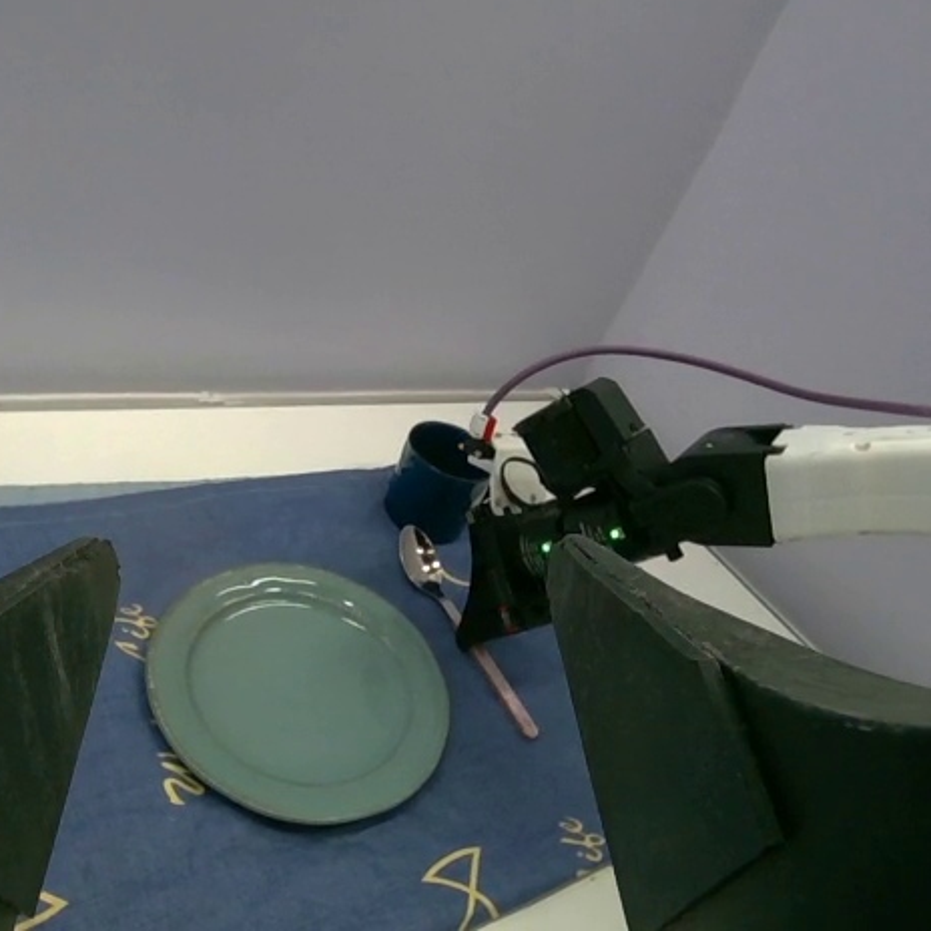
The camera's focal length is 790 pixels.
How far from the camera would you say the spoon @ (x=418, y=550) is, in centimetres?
70
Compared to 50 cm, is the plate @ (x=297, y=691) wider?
no
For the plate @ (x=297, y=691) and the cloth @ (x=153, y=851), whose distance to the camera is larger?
plate
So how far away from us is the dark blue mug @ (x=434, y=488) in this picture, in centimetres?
71
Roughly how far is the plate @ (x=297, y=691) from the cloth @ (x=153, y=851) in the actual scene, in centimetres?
15
